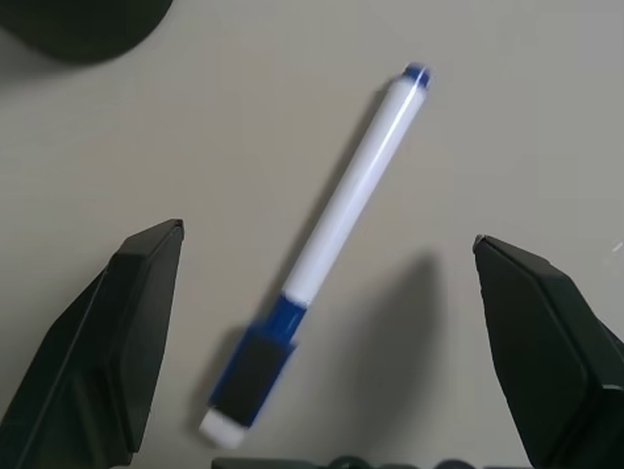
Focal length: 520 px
Input: At what distance from the camera does the thin white marker at <328, 237> appear? [m] A rough figure will do.
Output: That's 0.15 meters.
Input: am i right that the spot at pixel <253, 36> is further from camera than the spot at pixel <80, 406>
Return a boolean.
Output: True
Input: If I'm looking through this camera, how far away is the spot at pixel <345, 189>? [m] A rough figure will do.
Output: Its depth is about 0.15 meters.
Input: Tell me the distance between the thin white marker at <328, 237> and the spot at pixel <449, 144>. [m] A rough figure will do.
Output: My estimate is 0.05 meters.
Input: Estimate how far from the lens the spot at pixel <449, 144> is. [m] A rough figure will do.
Output: Maybe 0.16 meters.
Input: Straight-line distance, the spot at pixel <345, 189> to the spot at pixel <38, 84>? [m] A rough figure will do.
Output: It comes to 0.12 meters.
Input: distance camera the spot at pixel <442, 161>
[m] A rough figure will do.
Output: That's 0.16 meters.
